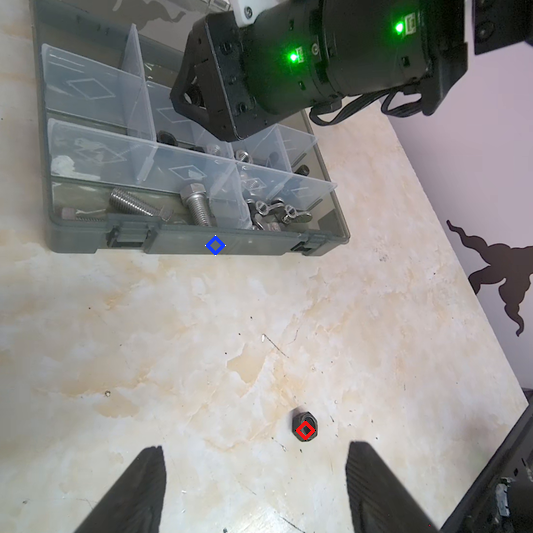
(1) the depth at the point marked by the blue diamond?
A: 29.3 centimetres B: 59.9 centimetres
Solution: A
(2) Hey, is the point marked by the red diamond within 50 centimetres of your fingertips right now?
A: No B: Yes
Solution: B
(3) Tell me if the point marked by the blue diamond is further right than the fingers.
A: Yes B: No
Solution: B
